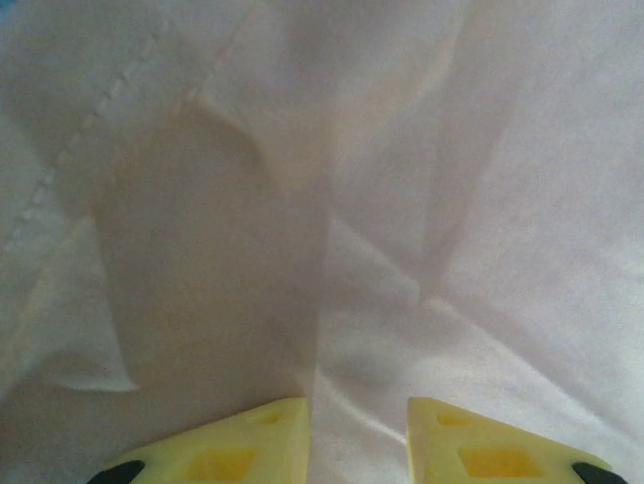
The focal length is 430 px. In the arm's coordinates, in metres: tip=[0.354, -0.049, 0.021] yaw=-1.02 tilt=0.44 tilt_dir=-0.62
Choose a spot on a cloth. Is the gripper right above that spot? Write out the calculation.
Cloth: pixel (359, 206)
Spot straight below the gripper: (345, 404)
Offset right in the image ~ 0.003 m
Offset up in the image ~ 0.046 m
Image right, in the arm's axes = (cos(yaw), sin(yaw)) = (cos(-1.02), sin(-1.02)) = (0.523, -0.852)
Image up, in the arm's axes = (-sin(yaw), cos(yaw)) = (0.852, 0.523)
Move = offset right * image right + offset up * image up = 0.003 * (0.523, -0.852) + 0.046 * (0.852, 0.523) = (0.041, 0.022) m
Goal = tip + move = (0.354, -0.049) + (0.041, 0.022) = (0.395, -0.027) m
Length of the move = sqrt(0.041**2 + 0.022**2) = 0.047 m
Lined up (within 0.02 m)? 0.047 >= 0.02, so no
